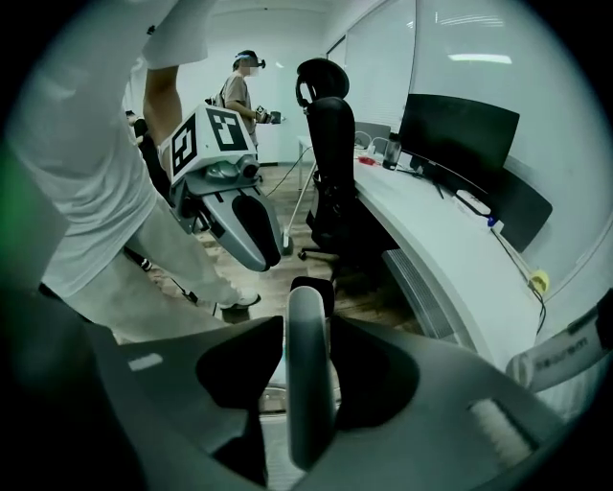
Query: pixel column 225, row 138 vs pixel column 286, row 160, which is further away
Reply in plain English.
Result: The farther one is pixel column 286, row 160.
Query: pixel column 304, row 122 vs pixel column 218, row 186, which is further away
Reply in plain English.
Result: The farther one is pixel column 304, row 122.
Query: pixel column 381, row 135 vs pixel column 247, row 248, which is further away
Reply in plain English.
Result: The farther one is pixel column 381, row 135.
